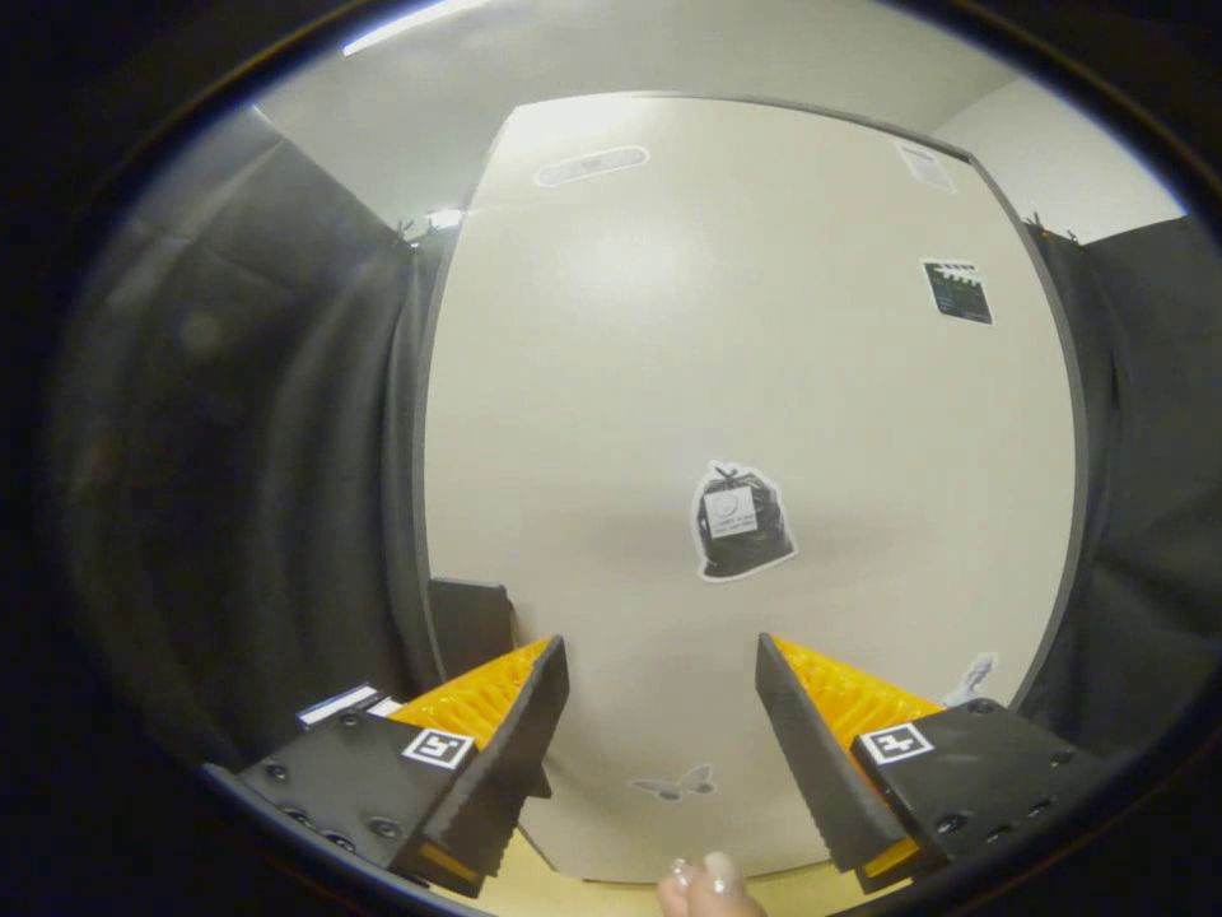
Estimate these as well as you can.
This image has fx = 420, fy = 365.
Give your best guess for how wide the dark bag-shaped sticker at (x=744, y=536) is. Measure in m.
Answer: about 0.043 metres
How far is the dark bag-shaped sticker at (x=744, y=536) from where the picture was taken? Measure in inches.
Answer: about 7.7 inches
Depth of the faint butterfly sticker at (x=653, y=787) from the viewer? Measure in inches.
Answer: about 7.3 inches
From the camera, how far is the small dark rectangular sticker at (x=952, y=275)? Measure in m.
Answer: about 0.198 metres
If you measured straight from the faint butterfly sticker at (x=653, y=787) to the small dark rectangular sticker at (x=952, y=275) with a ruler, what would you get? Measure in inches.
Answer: about 16.5 inches
